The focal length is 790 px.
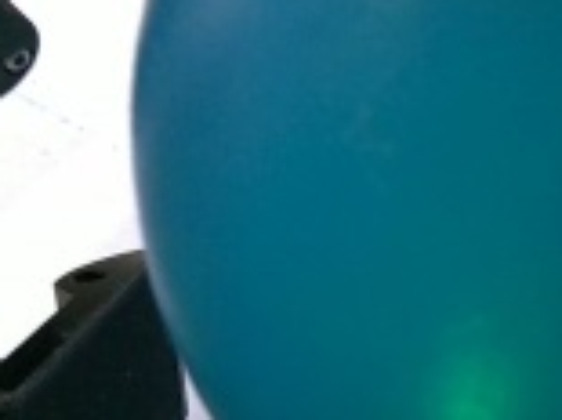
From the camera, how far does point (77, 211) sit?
0.825 feet

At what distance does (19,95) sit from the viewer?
28.6 centimetres

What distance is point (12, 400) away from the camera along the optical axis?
0.236 ft

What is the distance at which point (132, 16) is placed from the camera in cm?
30.5
